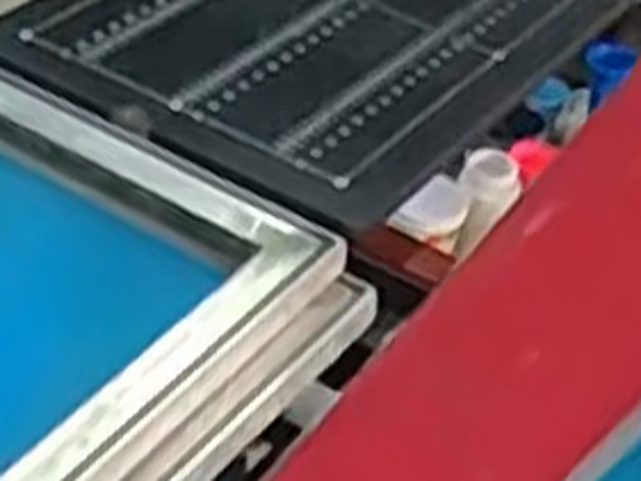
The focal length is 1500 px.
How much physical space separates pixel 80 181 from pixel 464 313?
0.706m

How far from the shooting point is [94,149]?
3.152 ft

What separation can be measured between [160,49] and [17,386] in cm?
41.9

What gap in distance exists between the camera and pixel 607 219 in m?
0.247

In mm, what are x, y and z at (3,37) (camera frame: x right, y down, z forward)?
(-253, -162, 1203)

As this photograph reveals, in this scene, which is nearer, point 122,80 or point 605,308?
point 605,308

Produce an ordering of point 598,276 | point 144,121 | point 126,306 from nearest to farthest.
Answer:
point 598,276
point 126,306
point 144,121

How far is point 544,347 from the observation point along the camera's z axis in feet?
0.842

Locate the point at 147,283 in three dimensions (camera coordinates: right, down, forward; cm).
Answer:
(-10.6, 2.6, 92.7)

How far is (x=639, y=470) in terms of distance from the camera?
257mm

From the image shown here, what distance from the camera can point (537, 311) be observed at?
10.05 inches

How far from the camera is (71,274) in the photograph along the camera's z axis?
0.915 meters

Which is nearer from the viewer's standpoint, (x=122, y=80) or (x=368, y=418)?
(x=368, y=418)

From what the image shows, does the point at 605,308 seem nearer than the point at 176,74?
Yes

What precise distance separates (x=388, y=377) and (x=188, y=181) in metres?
0.703

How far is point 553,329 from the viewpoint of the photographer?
0.839 ft

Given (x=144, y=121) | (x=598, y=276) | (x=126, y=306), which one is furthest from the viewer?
(x=144, y=121)

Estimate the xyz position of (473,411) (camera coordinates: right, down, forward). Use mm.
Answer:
(27, 30, 263)

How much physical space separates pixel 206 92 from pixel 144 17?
0.112 metres

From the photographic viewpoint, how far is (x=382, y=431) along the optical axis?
0.272 m

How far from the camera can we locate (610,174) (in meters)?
0.245

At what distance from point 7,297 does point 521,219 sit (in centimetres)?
68.3

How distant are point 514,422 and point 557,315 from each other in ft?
0.069
